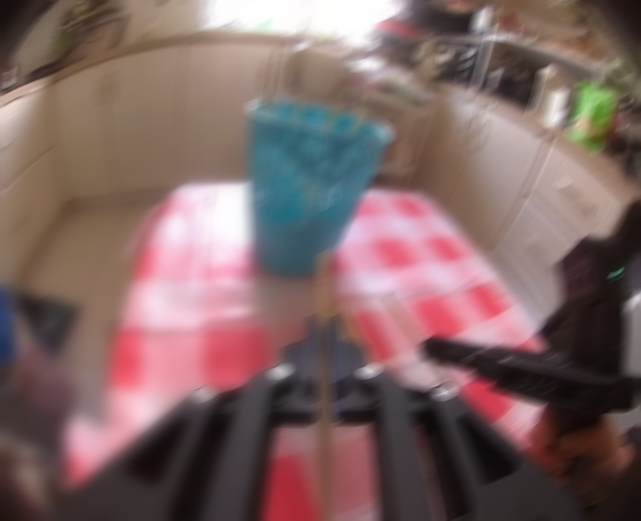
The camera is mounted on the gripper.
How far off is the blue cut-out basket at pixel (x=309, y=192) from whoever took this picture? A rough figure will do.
186 mm
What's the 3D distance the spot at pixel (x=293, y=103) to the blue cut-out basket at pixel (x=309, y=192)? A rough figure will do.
132 mm
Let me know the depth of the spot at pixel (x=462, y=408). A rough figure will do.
54 mm
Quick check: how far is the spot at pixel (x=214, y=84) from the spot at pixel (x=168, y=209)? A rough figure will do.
784 mm
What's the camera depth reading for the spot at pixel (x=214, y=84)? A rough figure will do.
727 mm
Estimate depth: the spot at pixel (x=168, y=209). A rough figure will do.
296 mm
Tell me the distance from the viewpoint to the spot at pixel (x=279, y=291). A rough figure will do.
243 mm
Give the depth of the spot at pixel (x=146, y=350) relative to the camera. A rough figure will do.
156 mm
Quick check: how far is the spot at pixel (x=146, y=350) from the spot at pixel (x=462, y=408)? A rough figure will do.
213 mm
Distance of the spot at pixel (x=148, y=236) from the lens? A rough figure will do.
370 mm
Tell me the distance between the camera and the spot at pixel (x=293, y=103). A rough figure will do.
233 mm
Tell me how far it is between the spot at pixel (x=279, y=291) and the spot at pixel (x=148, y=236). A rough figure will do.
308 mm
